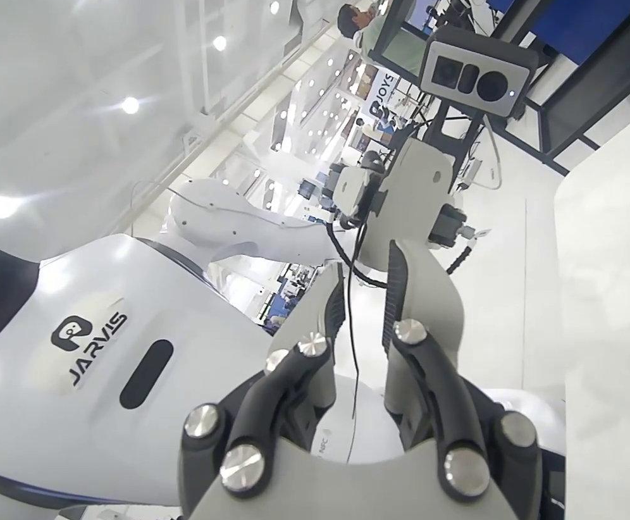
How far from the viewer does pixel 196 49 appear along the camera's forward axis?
14.137 feet

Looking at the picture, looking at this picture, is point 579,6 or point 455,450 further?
point 579,6

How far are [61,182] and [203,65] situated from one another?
254.5 cm

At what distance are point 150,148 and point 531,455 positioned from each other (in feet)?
18.403

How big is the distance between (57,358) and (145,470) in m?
0.136

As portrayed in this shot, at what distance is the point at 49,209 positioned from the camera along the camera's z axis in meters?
3.951

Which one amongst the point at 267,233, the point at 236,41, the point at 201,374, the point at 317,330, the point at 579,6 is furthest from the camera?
the point at 236,41

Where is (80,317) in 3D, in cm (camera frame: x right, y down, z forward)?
(-22.8, 5.6, 30.2)

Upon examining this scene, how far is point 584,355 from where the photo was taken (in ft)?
0.925

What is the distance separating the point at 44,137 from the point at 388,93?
4.571 metres

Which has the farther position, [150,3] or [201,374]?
[150,3]

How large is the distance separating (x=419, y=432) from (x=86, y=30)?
178.34 inches

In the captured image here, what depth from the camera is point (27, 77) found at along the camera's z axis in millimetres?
2907

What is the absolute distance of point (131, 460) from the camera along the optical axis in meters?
0.289

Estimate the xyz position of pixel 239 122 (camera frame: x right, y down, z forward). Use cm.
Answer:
(-135.7, -247.5, 560.1)

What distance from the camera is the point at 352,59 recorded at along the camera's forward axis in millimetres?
5939

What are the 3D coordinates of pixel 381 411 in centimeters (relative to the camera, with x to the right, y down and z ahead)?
(10.0, 22.7, 43.8)

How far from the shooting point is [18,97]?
2952 mm

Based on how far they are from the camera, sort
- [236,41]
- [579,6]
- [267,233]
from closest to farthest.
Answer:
[267,233] < [579,6] < [236,41]

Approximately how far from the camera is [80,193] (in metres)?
4.203

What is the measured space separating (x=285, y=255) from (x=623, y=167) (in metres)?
0.488

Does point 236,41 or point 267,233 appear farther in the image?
point 236,41

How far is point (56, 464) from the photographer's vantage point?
26.6 centimetres
